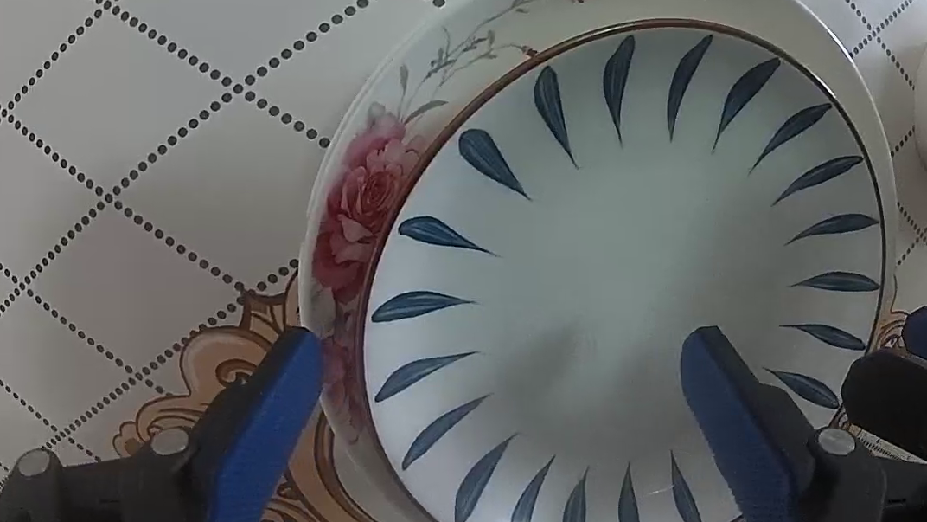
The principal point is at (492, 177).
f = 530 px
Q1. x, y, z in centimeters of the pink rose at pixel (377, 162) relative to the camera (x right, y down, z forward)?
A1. (-2.8, -0.6, 12.1)

